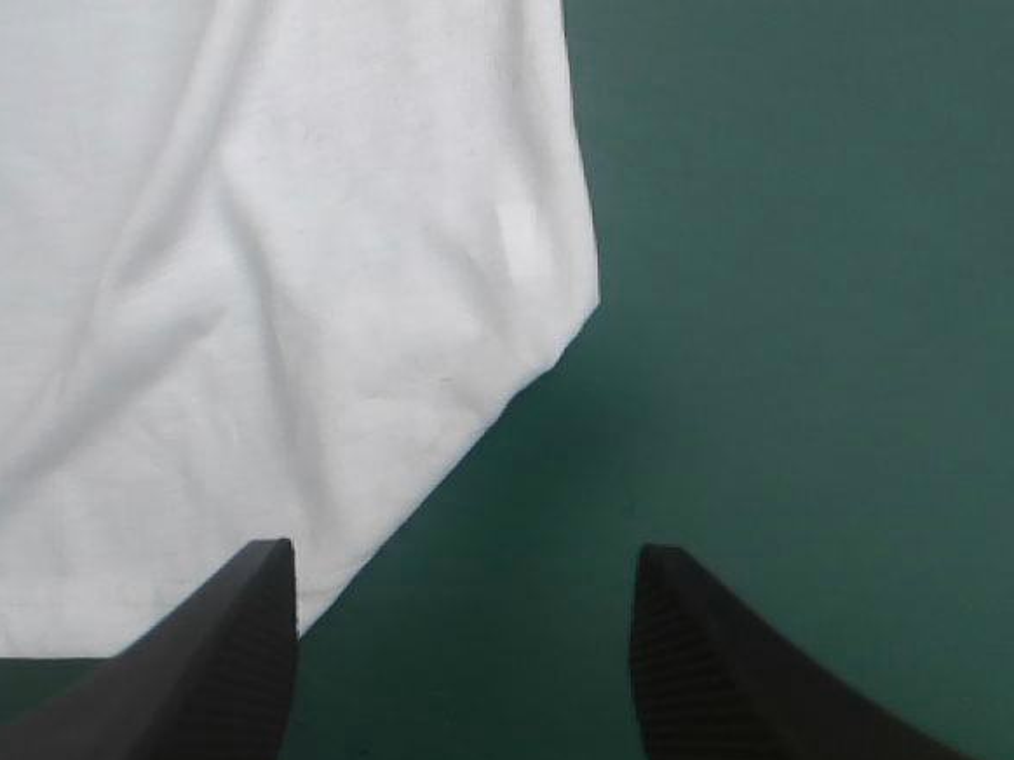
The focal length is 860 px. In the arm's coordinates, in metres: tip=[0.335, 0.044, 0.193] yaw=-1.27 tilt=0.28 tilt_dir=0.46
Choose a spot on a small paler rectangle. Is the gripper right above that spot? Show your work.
Small paler rectangle: pixel (518, 241)
Where the gripper would land: (477, 457)
Offset right in the image ≈ 0.010 m
Offset up in the image ≈ 0.059 m
Image right, in the arm's axes = (cos(yaw), sin(yaw)) = (cos(-1.27), sin(-1.27)) = (0.296, -0.955)
Image up, in the arm's axes = (-sin(yaw), cos(yaw)) = (0.955, 0.296)
Move = offset right · image right + offset up · image up = 0.010 · (0.296, -0.955) + 0.059 · (0.955, 0.296) = (0.059, 0.008) m
Target = tip + move = (0.335, 0.044) + (0.059, 0.008) = (0.394, 0.052) m
Distance to move = √(0.059² + 0.008²) = 0.060 m
Lined up (within 0.02 m)? 0.060 ≥ 0.02, so no
